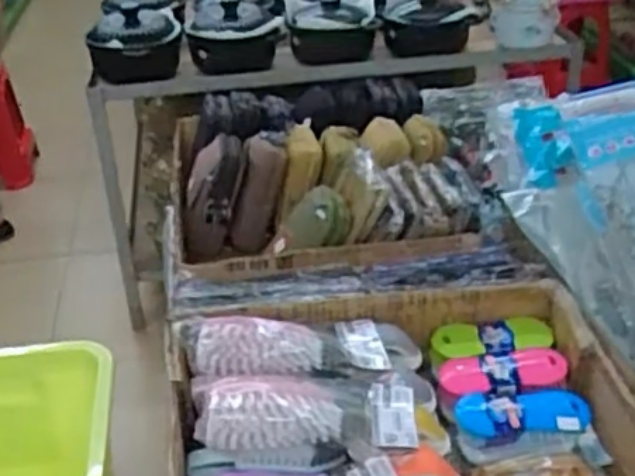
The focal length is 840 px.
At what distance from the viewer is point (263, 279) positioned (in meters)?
1.136

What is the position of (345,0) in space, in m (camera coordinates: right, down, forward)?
(0.070, -0.595, 2.121)

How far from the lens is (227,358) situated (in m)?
0.958

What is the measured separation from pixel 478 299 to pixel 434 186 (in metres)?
0.200

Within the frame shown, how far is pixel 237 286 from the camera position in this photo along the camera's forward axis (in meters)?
1.125

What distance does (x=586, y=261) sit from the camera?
1.095m

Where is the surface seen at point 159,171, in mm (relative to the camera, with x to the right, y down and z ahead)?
(-501, -212, 2670)

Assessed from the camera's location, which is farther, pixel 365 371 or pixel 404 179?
pixel 404 179

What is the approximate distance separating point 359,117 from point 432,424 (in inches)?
24.51

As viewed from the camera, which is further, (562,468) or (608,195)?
(608,195)

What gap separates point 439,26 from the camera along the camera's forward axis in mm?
2048

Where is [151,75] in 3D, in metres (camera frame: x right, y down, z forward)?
(-0.419, -0.410, 2.118)

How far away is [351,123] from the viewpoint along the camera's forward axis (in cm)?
140.8

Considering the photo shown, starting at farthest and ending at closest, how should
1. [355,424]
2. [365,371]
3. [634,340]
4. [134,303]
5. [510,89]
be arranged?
[134,303] → [510,89] → [634,340] → [365,371] → [355,424]

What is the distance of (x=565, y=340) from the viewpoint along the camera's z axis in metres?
1.024

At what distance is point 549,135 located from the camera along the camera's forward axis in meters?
1.225

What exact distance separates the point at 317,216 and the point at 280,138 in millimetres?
224

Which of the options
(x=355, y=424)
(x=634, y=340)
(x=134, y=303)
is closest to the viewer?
(x=355, y=424)

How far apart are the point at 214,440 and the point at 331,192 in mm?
448

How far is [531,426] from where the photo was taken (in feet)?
3.143

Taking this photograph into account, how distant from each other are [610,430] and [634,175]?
0.303 metres

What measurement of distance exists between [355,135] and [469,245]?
311mm

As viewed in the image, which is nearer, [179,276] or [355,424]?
[355,424]
